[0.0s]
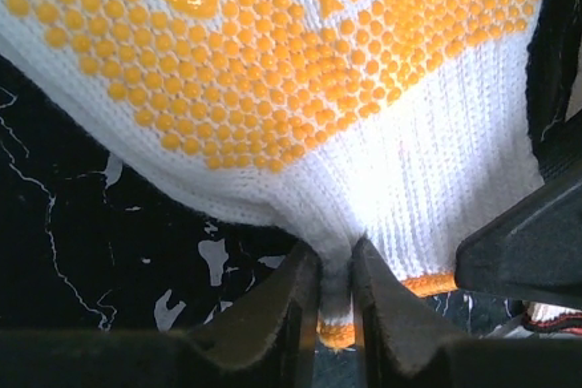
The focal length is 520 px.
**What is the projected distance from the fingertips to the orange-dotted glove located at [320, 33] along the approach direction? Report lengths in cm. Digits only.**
1.9

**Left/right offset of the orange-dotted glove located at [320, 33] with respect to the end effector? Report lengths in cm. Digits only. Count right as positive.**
-0.3

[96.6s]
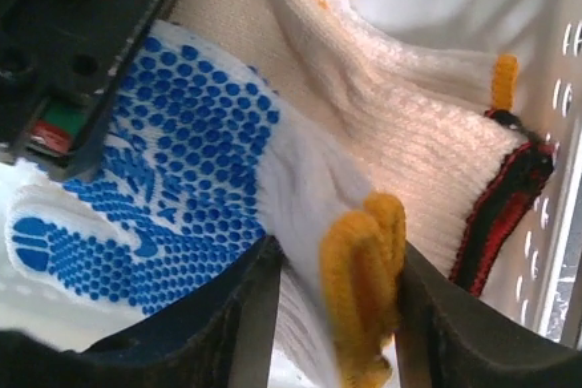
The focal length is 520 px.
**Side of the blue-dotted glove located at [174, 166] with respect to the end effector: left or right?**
left

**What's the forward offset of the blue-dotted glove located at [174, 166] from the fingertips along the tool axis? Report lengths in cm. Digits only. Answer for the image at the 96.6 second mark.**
0.9

